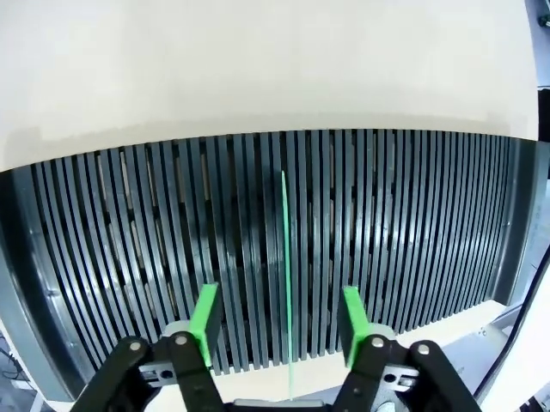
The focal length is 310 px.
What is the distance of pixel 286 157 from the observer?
0.619ft

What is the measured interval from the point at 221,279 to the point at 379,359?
129 mm

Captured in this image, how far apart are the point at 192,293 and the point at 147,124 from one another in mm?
114

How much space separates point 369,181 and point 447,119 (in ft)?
0.34

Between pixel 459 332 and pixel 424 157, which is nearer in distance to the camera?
pixel 424 157

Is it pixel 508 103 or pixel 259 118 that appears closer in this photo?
pixel 259 118

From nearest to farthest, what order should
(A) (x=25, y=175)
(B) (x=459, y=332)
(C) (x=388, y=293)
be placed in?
1. (A) (x=25, y=175)
2. (C) (x=388, y=293)
3. (B) (x=459, y=332)

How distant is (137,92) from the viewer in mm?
171

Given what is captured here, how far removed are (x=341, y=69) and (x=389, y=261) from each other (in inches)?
5.78

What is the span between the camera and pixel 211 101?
184 millimetres

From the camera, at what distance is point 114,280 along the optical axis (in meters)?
0.18

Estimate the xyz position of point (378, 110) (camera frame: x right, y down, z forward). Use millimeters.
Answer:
(74, -76, 212)

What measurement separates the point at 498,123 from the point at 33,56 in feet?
1.31

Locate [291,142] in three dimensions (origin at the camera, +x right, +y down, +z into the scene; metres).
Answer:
(0.008, -0.043, 0.186)

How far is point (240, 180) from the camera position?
184mm

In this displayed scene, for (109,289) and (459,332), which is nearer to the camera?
(109,289)

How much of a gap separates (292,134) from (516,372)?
705 mm

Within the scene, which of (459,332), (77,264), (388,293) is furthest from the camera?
(459,332)

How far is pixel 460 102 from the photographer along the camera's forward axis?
22.8cm

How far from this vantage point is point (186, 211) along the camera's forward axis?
0.18m

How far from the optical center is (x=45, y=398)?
0.540ft

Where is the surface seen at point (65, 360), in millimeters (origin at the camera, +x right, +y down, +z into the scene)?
(-162, 113, 178)

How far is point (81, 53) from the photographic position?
0.500ft
